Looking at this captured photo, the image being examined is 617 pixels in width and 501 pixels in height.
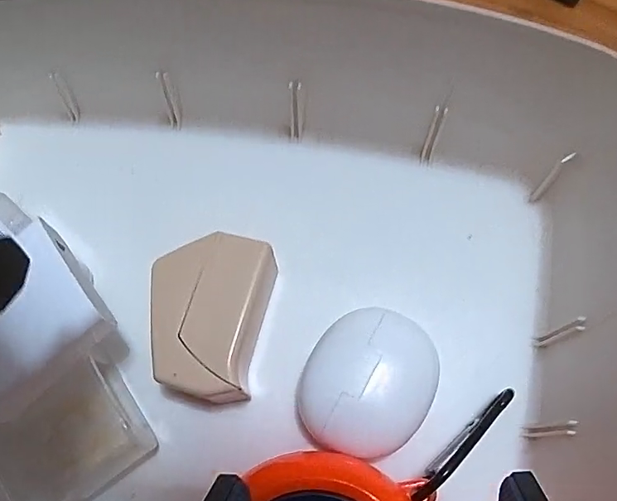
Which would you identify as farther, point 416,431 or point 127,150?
point 127,150

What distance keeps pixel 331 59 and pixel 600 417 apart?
15.7 centimetres

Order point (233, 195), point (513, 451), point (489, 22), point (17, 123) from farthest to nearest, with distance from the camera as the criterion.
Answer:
1. point (17, 123)
2. point (233, 195)
3. point (513, 451)
4. point (489, 22)

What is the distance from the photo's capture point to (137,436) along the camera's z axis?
18.1cm

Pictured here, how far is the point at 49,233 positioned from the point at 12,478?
94 millimetres

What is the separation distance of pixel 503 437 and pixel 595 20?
10.54 inches

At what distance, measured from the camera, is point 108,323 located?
0.157 m

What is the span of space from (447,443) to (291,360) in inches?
2.65

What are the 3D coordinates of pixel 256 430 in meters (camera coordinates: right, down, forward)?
(-0.020, 0.066, 0.182)

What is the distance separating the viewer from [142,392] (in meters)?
0.189

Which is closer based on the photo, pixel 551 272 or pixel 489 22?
pixel 489 22

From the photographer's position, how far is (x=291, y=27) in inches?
6.92

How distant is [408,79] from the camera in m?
0.186

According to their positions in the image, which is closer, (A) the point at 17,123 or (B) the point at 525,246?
(B) the point at 525,246

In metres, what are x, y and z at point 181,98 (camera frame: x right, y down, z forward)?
(-0.058, -0.070, 0.221)

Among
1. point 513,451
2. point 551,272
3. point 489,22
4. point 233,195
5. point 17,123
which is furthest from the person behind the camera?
point 17,123

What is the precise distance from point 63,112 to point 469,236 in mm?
207

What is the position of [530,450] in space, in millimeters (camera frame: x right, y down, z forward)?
(85, 75, 171)

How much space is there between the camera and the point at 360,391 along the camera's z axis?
167 mm

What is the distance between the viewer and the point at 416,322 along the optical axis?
0.182 metres

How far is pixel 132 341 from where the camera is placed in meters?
0.196

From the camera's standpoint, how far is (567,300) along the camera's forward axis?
176mm

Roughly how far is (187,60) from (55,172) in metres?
0.088
